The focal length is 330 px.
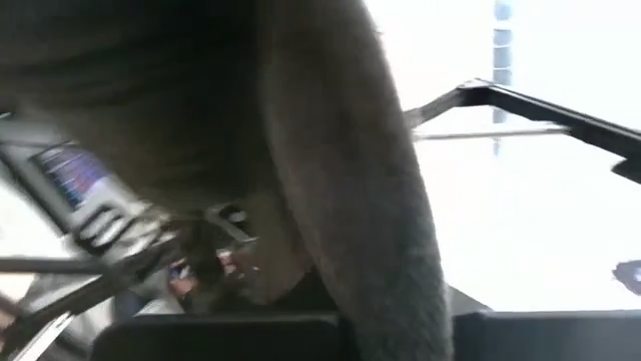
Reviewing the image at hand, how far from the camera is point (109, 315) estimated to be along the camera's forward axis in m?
1.363

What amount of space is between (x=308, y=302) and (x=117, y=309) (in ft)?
5.575

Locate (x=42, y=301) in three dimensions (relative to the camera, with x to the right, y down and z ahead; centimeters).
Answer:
(-52.9, 22.1, 60.5)

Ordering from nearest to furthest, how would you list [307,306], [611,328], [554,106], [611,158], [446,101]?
[611,328] < [307,306] < [611,158] < [554,106] < [446,101]

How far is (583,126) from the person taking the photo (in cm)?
50.3

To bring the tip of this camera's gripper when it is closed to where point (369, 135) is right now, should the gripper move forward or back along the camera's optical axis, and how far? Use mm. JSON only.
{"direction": "back", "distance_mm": 38}

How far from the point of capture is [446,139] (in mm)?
617

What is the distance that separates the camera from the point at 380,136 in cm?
7.1

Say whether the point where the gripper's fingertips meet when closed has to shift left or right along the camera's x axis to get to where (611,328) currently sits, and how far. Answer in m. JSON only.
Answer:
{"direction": "right", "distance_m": 0.020}

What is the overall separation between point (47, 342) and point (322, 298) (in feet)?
2.405

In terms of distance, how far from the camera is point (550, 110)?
1.787ft

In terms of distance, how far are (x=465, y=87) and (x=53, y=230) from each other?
3.313 feet

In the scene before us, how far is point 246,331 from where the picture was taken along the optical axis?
0.119 feet

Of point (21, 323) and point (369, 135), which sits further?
point (21, 323)

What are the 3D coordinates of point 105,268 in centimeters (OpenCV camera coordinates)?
(-39.3, 15.2, 58.0)

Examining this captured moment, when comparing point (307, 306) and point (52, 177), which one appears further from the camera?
point (52, 177)

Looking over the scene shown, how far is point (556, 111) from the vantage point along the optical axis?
0.537 m

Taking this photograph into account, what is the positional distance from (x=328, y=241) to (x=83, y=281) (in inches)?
27.35

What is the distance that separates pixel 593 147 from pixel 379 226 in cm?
59.0

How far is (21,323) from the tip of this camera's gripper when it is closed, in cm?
75.7

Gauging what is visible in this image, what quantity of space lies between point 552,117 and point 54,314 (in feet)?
3.096

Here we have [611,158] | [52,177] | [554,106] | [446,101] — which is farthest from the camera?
[52,177]

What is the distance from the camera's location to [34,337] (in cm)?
56.7

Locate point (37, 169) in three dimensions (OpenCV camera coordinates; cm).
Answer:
(-66.6, -3.2, 74.8)

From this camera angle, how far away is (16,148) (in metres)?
0.720

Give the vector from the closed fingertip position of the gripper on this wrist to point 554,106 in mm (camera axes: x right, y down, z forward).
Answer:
(385, -151, 439)

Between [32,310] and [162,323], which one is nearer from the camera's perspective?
[162,323]
